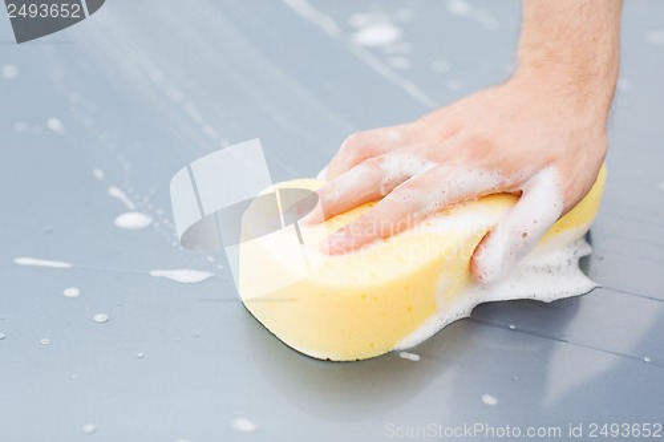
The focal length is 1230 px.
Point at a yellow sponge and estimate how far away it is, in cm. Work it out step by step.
Position in the image: (377, 275)
Opposite edges: (245, 304), (587, 227)
Apparent span = sqrt((587 - 245)^2 + (304 - 227)^2) = 351 px
Real span ≈ 18.0 cm
Distance = focal length * real span / apparent span = 1230 * 18.0 / 351 = 63.1 cm
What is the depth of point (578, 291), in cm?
68.6
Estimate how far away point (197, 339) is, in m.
0.647
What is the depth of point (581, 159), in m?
0.673
